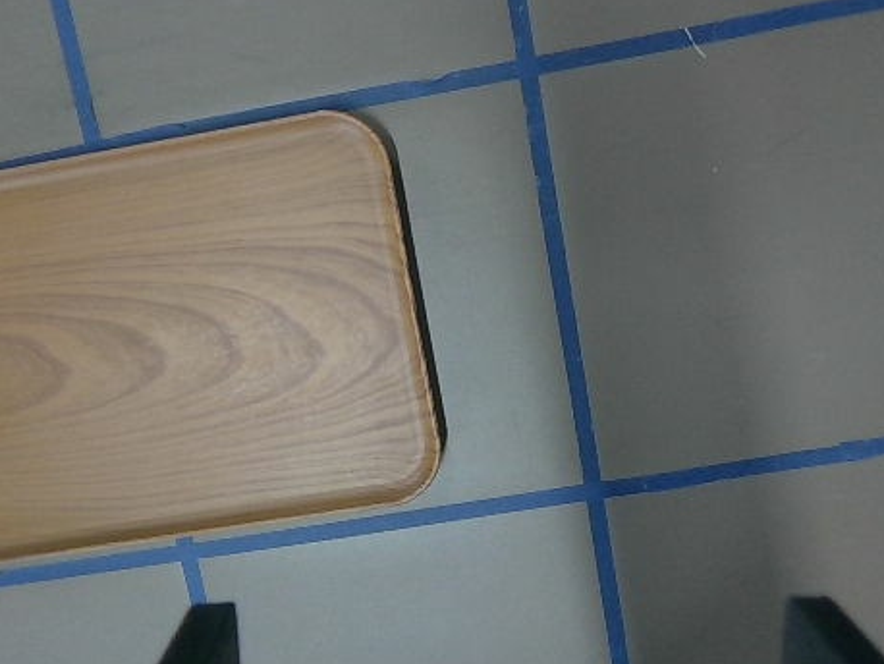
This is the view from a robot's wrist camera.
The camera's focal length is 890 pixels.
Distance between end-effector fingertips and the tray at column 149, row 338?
15.4 inches
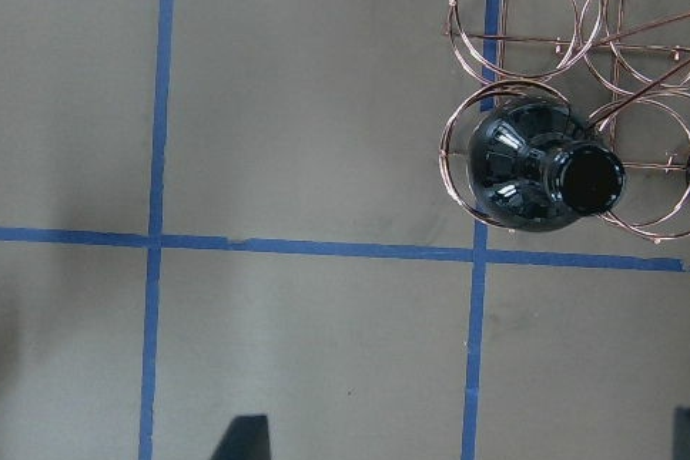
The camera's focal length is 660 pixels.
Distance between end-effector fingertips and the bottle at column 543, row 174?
4.7 inches
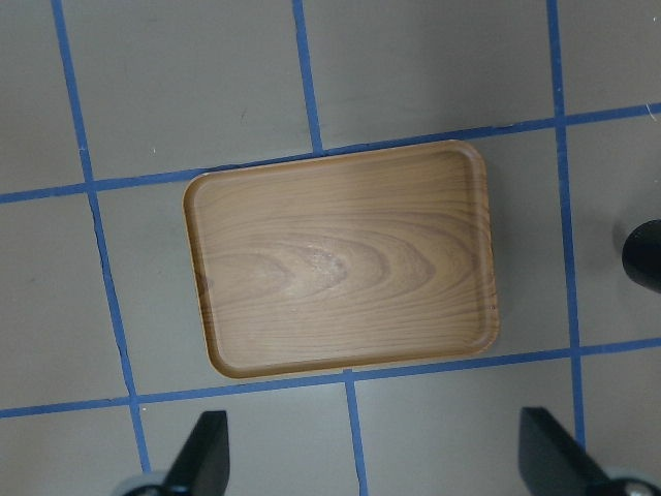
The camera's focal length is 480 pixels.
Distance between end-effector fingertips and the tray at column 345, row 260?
13.4 inches
